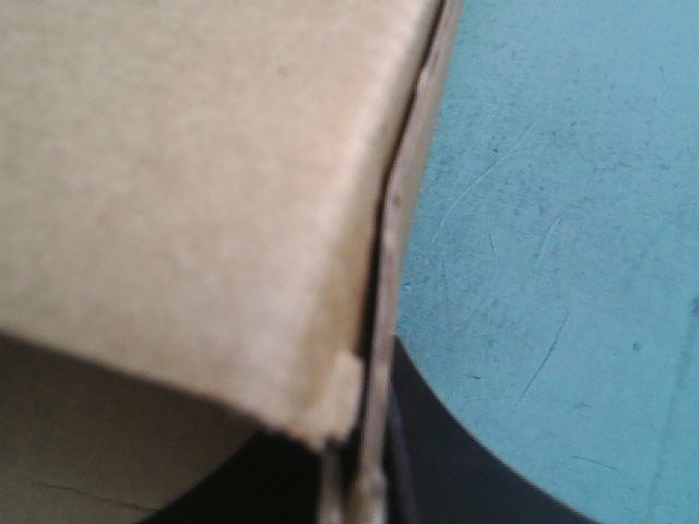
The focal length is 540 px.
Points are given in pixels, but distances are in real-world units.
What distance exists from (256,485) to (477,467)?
1.14 inches

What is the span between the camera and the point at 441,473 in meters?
0.070

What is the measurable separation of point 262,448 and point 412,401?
2.6 cm

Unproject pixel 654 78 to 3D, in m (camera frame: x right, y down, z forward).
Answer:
(0.176, -0.091, 0.313)

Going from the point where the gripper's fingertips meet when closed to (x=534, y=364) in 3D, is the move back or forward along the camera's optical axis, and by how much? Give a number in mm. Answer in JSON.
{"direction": "forward", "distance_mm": 116}

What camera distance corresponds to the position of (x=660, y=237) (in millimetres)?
267

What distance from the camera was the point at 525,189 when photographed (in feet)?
0.911

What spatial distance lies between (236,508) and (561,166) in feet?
0.866

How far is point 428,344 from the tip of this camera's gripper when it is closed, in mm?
125

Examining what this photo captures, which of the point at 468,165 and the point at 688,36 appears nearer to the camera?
the point at 468,165

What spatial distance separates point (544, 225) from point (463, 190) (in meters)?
0.043

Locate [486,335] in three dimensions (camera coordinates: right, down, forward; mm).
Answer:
(62, 45, 244)

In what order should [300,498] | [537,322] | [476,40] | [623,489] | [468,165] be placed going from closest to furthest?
1. [300,498]
2. [623,489]
3. [537,322]
4. [468,165]
5. [476,40]

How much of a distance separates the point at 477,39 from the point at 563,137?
3.14 inches

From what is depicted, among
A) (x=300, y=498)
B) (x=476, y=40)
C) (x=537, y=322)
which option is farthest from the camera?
(x=476, y=40)

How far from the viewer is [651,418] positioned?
229 mm

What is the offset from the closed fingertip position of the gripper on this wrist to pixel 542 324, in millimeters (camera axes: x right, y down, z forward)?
(87, 8, 124)

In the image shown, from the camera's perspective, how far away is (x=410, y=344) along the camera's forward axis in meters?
0.241

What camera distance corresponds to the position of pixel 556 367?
0.780 ft

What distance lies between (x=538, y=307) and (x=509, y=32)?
17.3cm

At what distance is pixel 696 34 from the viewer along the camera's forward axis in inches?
12.99

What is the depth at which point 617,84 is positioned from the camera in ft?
1.015

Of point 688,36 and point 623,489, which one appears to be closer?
point 623,489

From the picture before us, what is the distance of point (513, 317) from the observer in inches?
9.75

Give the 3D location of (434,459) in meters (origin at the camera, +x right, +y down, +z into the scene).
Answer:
(0.012, 0.030, 0.074)

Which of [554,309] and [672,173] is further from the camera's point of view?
[672,173]

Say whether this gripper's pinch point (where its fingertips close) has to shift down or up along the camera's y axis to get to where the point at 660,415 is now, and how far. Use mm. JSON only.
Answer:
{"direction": "down", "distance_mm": 43}
